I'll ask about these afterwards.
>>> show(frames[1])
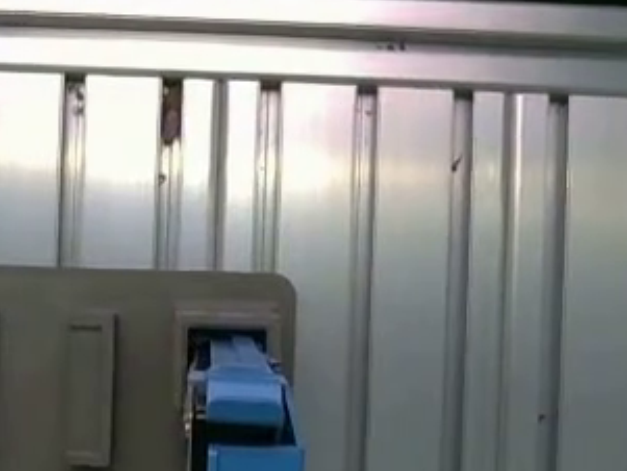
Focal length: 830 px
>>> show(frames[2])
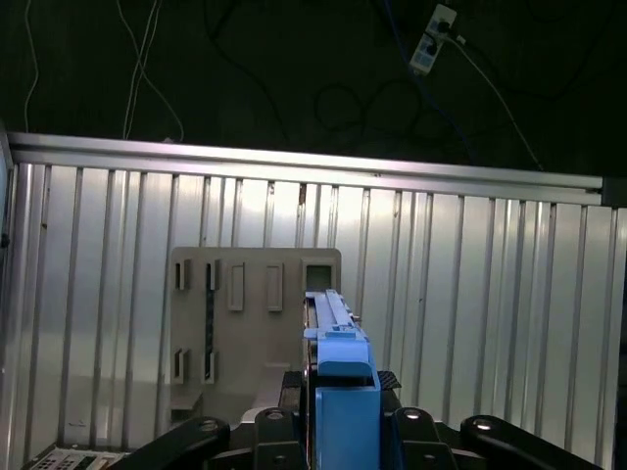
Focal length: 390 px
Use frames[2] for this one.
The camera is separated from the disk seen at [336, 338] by 14.0 centimeters.
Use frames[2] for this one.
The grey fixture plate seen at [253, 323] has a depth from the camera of 47.3 centimeters.
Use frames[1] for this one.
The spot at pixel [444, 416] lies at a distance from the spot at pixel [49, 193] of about 18.6 centimeters.
